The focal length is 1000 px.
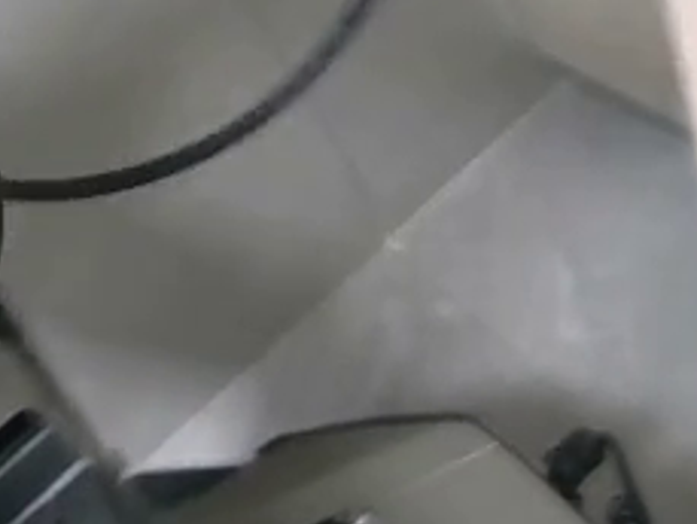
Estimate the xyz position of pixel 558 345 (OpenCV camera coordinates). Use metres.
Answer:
(0.187, 0.074, 0.901)

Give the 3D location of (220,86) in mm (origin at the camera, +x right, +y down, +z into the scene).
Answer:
(-112, -154, 859)

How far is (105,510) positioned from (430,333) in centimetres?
46.3

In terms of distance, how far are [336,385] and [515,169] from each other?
287mm

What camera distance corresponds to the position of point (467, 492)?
33.67 inches

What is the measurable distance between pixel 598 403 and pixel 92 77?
50.1 centimetres

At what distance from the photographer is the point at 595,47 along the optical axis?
2.839ft

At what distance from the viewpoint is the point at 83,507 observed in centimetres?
56.2

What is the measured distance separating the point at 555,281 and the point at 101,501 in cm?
51.3

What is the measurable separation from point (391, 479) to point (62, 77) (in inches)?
17.46

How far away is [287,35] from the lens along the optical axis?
34.14 inches

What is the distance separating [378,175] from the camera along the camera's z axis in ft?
3.318

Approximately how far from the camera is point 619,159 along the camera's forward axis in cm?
97.6

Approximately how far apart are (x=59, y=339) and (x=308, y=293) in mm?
267

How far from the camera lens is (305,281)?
1.039 meters

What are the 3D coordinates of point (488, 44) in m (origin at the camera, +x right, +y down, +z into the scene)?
(0.137, -0.216, 0.977)

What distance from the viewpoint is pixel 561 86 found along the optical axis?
41.39 inches

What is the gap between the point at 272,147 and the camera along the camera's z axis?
0.922 m
